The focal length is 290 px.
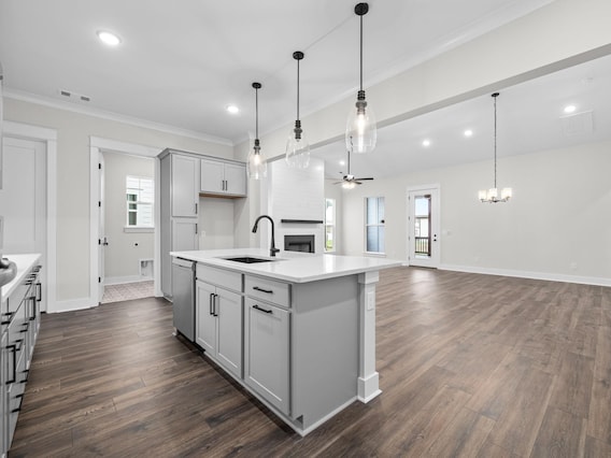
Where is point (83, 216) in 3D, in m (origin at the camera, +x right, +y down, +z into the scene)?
(-3.21, -0.18, 4.26)

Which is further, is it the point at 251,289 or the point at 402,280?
the point at 402,280

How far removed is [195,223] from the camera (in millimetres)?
4869

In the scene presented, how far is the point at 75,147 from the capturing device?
13.8ft

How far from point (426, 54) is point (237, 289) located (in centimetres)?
274

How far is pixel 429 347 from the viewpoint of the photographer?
111 inches

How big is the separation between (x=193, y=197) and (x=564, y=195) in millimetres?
7462

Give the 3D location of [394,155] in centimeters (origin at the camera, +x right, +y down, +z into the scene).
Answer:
(237, -197, 773)

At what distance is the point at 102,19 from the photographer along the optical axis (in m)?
2.50

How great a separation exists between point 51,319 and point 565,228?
358 inches

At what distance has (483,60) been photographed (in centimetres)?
240

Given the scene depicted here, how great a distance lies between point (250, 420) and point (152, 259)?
5.62 meters

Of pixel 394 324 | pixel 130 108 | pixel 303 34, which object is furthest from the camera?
pixel 130 108

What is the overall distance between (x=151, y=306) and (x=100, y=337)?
121 cm

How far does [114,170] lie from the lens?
19.9ft

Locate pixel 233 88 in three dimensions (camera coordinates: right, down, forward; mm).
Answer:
(-906, -1784, 3714)

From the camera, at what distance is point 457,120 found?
5560 mm

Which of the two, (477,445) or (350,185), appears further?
(350,185)

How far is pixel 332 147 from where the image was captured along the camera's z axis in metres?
7.10

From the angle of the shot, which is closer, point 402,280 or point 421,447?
point 421,447

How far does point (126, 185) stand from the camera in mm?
6216

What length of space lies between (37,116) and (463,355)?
19.2 ft

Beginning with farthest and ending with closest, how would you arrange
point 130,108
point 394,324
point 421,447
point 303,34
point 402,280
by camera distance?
point 402,280 > point 130,108 > point 394,324 > point 303,34 > point 421,447
